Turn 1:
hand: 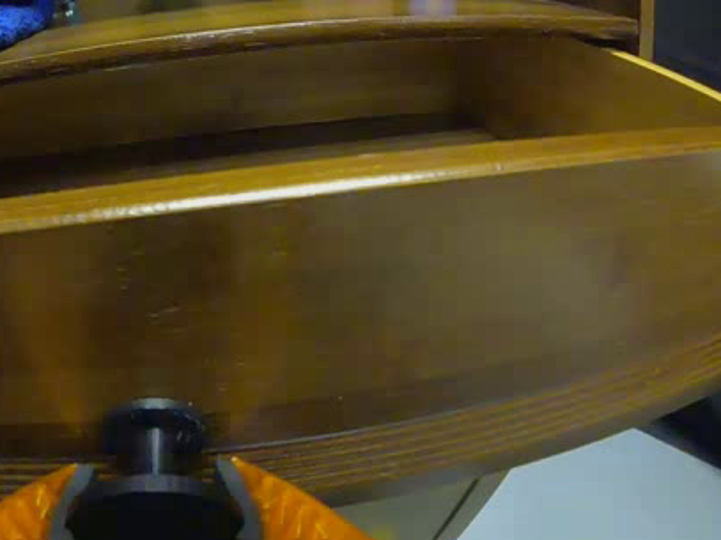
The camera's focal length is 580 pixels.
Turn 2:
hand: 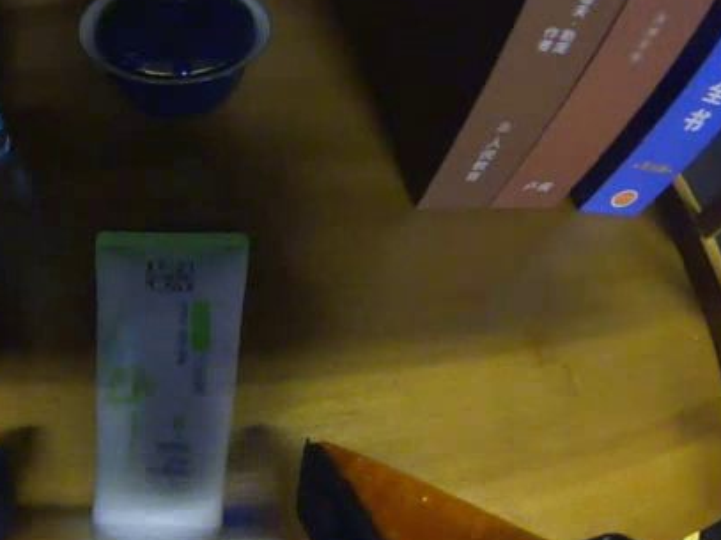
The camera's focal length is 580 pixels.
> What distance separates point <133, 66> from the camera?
Point <133, 66> sits about 18.6 cm away.
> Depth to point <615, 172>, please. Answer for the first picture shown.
13.1 cm.
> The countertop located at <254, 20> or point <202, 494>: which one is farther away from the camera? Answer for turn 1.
The countertop located at <254, 20>, it's more distant.
